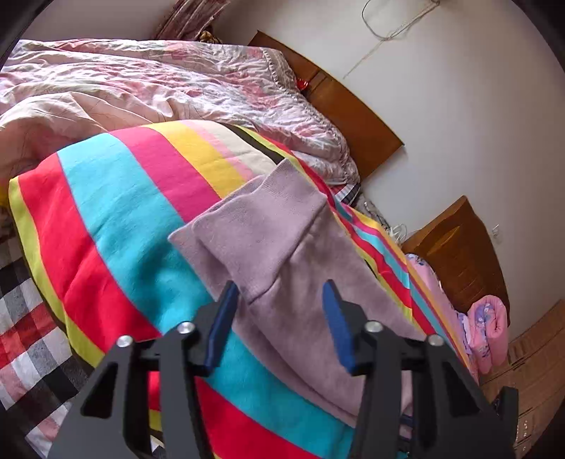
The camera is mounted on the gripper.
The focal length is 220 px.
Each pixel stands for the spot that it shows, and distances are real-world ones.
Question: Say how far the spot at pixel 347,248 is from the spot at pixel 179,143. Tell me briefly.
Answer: 19.7 cm

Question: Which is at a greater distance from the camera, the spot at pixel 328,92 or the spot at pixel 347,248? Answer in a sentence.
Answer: That would be the spot at pixel 328,92.

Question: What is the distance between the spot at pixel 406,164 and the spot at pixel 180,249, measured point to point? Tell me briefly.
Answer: Best guess: 156.4 cm.

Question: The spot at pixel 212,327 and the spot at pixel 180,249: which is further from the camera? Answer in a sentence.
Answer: The spot at pixel 180,249 is the more distant one.

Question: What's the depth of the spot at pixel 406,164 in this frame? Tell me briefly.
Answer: 128.6 cm.

